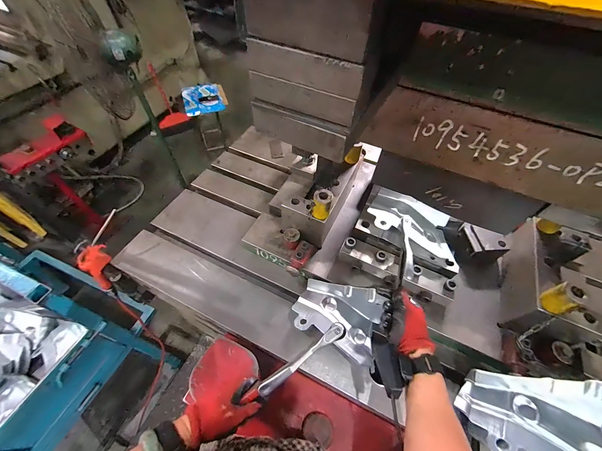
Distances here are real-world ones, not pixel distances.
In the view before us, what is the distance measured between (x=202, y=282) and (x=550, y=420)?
2.262 ft

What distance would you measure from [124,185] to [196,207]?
1.357 meters

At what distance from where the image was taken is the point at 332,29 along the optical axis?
5.64 inches

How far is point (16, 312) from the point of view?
0.755 metres

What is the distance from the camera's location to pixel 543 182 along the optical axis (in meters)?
0.292

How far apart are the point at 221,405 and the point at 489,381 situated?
0.467 metres

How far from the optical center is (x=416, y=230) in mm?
590

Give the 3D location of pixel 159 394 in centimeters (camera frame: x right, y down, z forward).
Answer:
(-60.9, 72.7, 111.0)

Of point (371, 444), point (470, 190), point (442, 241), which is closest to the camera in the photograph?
point (470, 190)

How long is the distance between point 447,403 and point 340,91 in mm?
403

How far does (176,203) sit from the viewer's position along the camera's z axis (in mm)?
738

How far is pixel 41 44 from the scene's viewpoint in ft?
3.842

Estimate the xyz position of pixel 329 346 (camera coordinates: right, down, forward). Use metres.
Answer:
(0.060, 0.258, 0.552)

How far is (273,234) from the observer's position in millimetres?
672

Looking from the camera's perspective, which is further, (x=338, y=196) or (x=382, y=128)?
(x=338, y=196)

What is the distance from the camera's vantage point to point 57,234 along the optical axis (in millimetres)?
1457

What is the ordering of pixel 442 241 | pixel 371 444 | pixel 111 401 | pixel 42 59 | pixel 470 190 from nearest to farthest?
1. pixel 470 190
2. pixel 371 444
3. pixel 442 241
4. pixel 111 401
5. pixel 42 59

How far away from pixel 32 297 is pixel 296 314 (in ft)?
1.822

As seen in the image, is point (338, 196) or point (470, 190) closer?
point (470, 190)

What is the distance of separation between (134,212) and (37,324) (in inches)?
45.67

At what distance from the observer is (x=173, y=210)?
28.62 inches

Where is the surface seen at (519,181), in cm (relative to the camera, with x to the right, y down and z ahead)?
(25.6, -5.2, 30.4)

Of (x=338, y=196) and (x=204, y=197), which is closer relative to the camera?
(x=338, y=196)
